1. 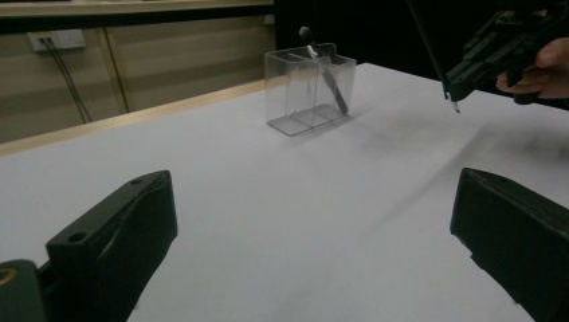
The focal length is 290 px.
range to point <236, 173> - 325 mm.
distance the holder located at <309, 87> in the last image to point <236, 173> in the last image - 149 mm.
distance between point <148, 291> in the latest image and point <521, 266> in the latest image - 213 mm.
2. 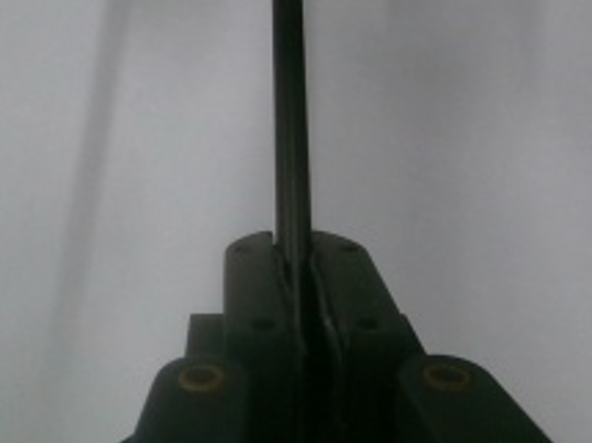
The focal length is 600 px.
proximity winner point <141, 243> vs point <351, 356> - Point <351, 356>.
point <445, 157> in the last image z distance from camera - 189 mm.
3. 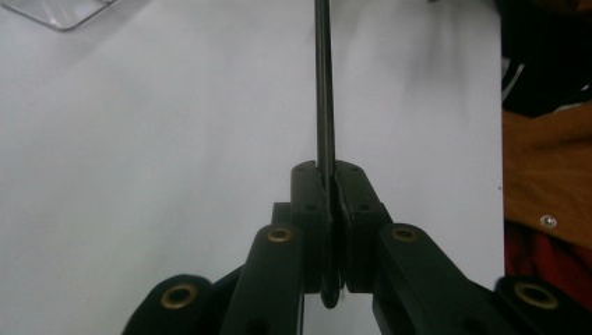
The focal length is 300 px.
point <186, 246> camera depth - 154 mm.
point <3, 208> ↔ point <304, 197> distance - 158 mm.
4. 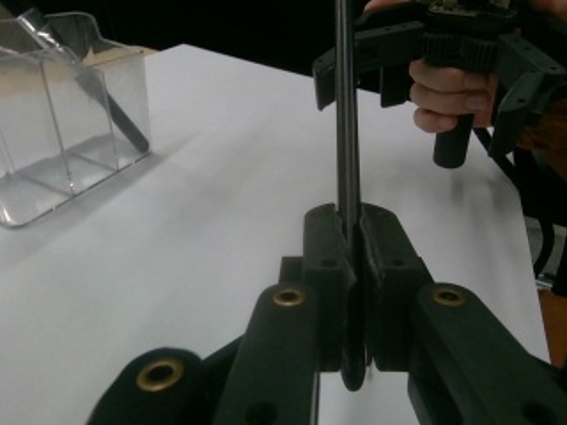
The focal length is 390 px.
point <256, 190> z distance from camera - 314 mm.
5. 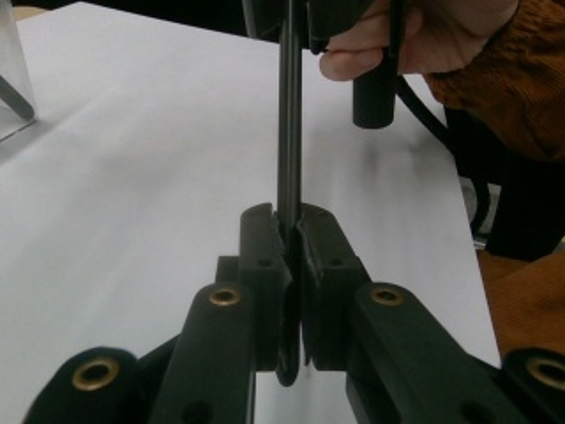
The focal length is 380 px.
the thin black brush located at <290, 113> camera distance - 100 mm.
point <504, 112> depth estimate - 297 mm.
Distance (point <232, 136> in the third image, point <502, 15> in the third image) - 350 mm.
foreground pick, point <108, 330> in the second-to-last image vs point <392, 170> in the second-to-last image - Point <108, 330> in the second-to-last image.
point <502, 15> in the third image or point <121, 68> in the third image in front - Point <121, 68> in the third image.
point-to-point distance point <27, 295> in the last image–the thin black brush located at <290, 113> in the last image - 150 mm.
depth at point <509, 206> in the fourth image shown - 341 mm.
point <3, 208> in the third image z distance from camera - 147 mm.
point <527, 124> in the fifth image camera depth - 297 mm.
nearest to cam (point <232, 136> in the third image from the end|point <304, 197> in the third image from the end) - Point <304, 197> in the third image from the end.
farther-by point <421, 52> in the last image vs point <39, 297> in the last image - 76 mm.
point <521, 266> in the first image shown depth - 68 mm.
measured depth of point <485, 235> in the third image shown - 190 mm.
